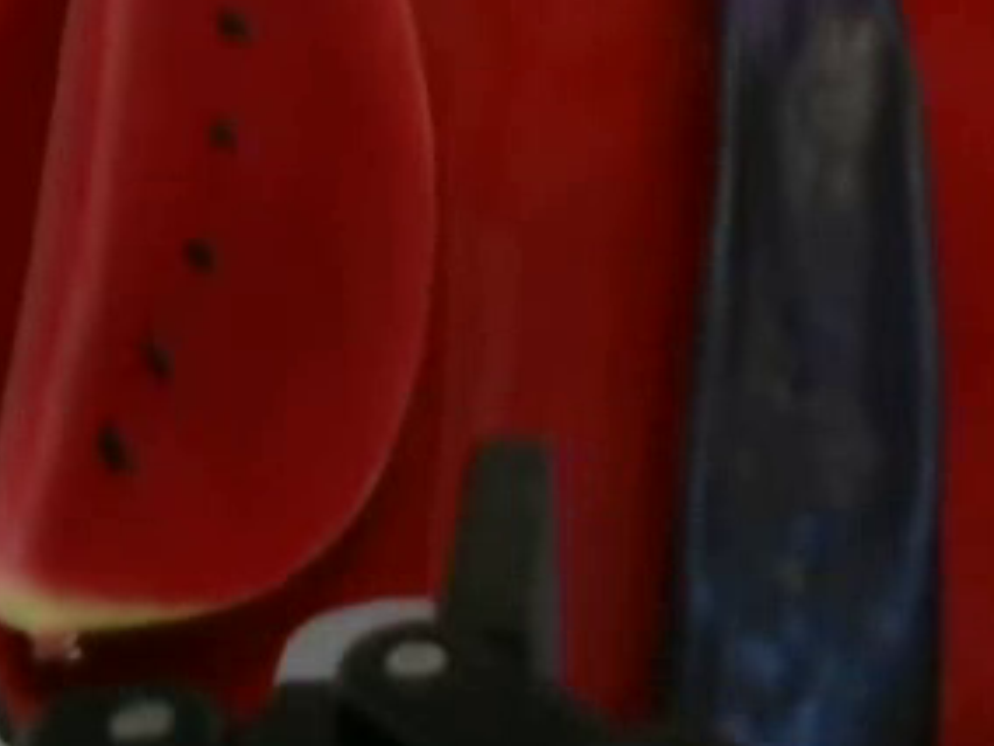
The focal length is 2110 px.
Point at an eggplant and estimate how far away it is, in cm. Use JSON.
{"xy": [813, 337], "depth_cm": 29.9}
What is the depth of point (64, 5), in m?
0.345
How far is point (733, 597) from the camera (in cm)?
28.7
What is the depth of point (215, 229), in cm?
29.6
